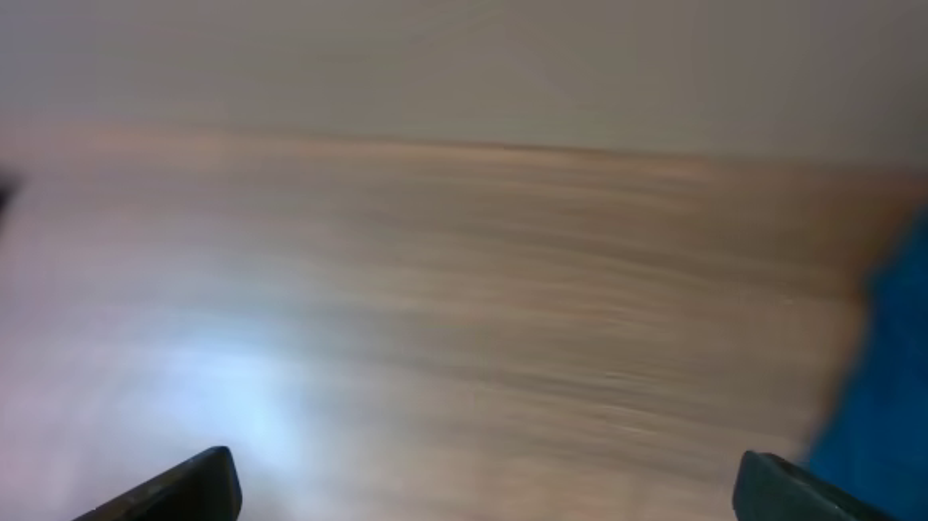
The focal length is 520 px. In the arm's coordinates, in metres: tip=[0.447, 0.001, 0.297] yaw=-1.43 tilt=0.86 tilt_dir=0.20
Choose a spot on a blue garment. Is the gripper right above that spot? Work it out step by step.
Blue garment: at (912, 448)
Where the gripper would land: (530, 508)
Offset right in the image ≈ 0.260 m
Offset up in the image ≈ 0.038 m
Image right, in the arm's axes = (cos(yaw), sin(yaw)) = (cos(-1.43), sin(-1.43)) = (0.140, -0.990)
Image up, in the arm's axes = (-sin(yaw), cos(yaw)) = (0.990, 0.140)
Move = offset right * image right + offset up * image up = 0.260 * (0.140, -0.990) + 0.038 * (0.990, 0.140) = (0.074, -0.252) m
New position = tip + move = (0.447, 0.001) + (0.074, -0.252) = (0.521, -0.251) m
Distance to move = sqrt(0.074^2 + (-0.252)^2) = 0.263 m
Lined up (within 0.02 m)? 0.263 >= 0.02, so no
